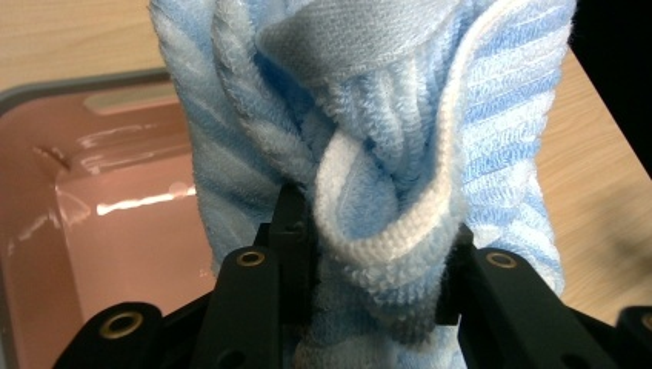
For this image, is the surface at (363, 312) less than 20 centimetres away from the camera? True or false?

True

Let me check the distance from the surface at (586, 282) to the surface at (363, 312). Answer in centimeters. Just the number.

44.9

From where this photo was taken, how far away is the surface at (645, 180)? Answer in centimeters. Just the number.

48.6

